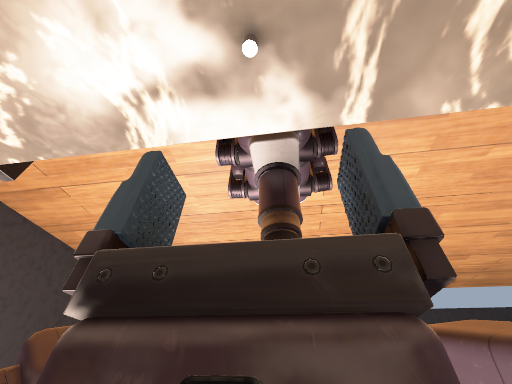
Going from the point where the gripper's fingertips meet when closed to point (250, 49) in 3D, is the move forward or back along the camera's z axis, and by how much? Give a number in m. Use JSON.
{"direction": "forward", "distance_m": 0.105}

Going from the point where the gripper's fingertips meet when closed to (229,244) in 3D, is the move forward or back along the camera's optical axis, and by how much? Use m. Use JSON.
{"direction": "back", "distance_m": 0.061}

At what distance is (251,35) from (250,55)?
2.1 cm

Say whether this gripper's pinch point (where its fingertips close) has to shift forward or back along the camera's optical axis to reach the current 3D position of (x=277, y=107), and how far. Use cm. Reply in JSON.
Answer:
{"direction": "forward", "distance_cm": 17.5}

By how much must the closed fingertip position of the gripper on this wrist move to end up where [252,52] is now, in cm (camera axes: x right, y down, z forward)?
(-0.3, -13.0, 10.7)

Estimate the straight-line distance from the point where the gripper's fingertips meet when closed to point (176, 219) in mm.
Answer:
55

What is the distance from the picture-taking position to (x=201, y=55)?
26.0 centimetres

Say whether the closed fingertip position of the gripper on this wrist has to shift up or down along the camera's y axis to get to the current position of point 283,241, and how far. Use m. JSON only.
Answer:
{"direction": "down", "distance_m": 0.029}

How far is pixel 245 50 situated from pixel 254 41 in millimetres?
12

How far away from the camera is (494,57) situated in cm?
25.6

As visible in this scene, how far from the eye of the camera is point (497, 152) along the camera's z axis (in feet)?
5.192

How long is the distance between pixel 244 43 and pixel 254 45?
1.0 cm

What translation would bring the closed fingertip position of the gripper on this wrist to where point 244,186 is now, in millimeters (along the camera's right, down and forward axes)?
(-56, -13, 998)

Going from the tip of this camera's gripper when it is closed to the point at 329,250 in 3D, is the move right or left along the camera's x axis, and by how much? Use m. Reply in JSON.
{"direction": "right", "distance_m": 0.021}

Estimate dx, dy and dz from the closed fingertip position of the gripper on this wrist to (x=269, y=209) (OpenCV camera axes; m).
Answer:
(0.047, 0.074, 0.649)

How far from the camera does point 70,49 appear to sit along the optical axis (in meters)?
0.258

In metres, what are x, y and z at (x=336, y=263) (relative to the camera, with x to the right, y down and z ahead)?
(0.021, 0.019, 0.061)

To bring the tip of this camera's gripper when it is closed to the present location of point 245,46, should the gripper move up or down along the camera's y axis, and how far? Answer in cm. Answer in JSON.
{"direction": "up", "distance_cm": 13.4}

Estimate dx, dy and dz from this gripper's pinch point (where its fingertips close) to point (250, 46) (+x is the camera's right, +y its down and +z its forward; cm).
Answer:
(-0.4, -13.4, 10.3)

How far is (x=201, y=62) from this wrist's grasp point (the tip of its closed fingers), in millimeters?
202
